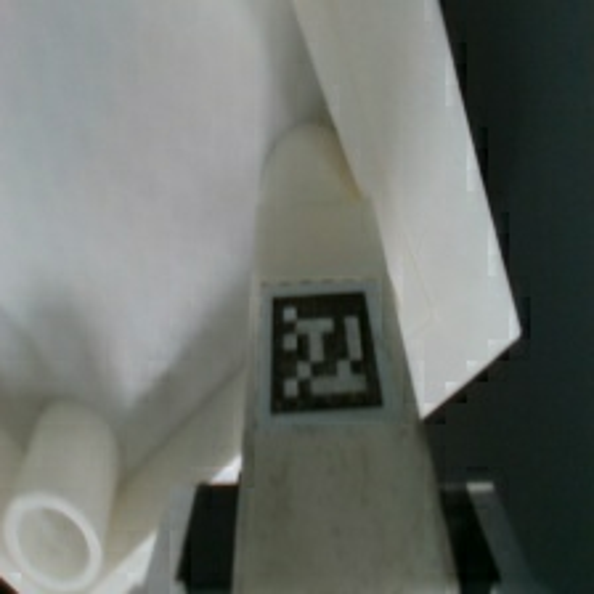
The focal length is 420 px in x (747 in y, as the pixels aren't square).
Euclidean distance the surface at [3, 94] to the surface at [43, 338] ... 53 mm
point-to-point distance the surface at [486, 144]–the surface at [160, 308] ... 115 mm
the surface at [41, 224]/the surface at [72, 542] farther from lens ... the surface at [72, 542]
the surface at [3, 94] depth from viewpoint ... 123 mm
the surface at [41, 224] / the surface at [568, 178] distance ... 175 mm
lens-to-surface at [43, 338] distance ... 154 mm
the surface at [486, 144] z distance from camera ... 134 mm
